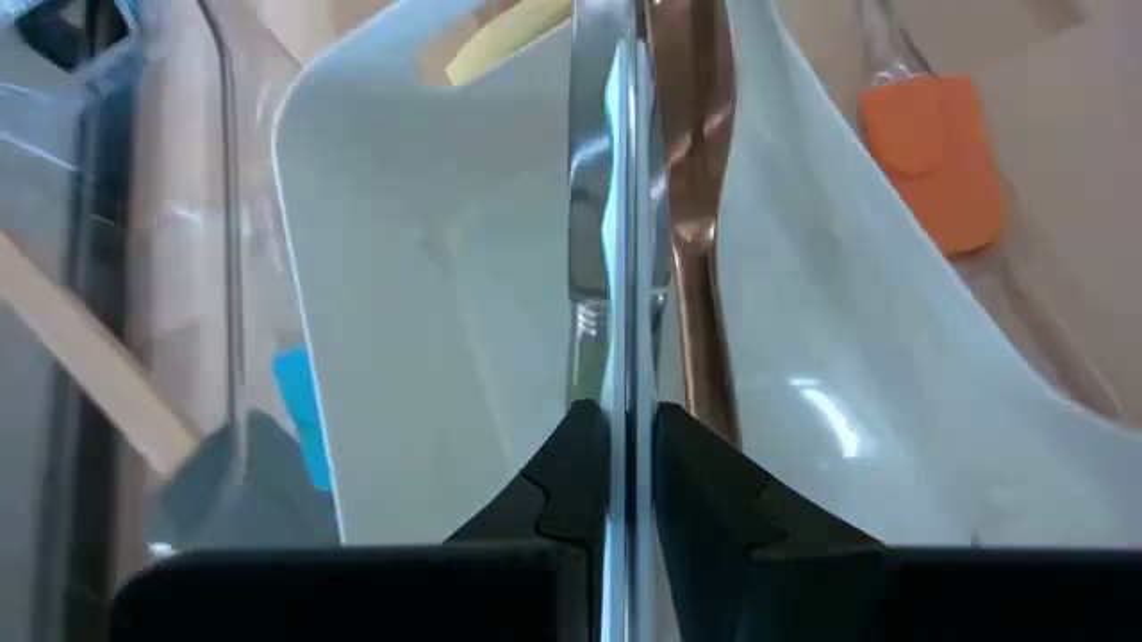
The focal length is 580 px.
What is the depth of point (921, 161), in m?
0.175
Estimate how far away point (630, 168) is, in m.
0.109
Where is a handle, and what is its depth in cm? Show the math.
Pixel: (90, 350)
Edge pixels: (67, 370), (110, 332)
Apparent size = sqrt((110 - 67)**2 + (370 - 332)**2) = 57 px
Actual size ~ 1.8 cm
Depth = focal length * actual size / apparent size = 580 * 1.8 / 57 = 18.3 cm
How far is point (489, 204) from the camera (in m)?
0.212
